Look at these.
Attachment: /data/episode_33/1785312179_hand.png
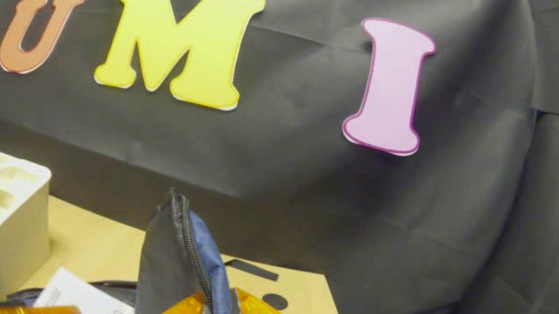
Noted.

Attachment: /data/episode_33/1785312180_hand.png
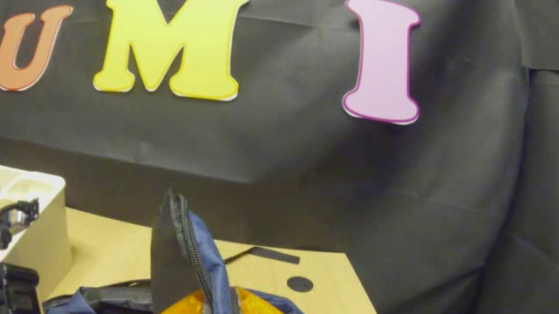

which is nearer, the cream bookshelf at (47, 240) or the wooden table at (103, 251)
The cream bookshelf.
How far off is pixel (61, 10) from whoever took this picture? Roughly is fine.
Around 505 mm.
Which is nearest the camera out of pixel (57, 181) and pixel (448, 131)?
Pixel (57, 181).
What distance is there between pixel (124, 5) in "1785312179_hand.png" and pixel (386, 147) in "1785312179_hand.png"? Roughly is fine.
Around 682 mm.
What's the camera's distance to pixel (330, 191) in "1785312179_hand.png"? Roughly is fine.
Around 575 mm.
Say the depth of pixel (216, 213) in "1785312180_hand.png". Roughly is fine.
Around 614 mm.
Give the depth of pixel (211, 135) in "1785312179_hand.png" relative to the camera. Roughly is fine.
Around 565 mm.
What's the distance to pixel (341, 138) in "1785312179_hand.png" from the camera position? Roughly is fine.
Around 553 mm.
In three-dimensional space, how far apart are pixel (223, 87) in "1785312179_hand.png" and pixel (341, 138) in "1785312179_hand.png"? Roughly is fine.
Around 256 mm.
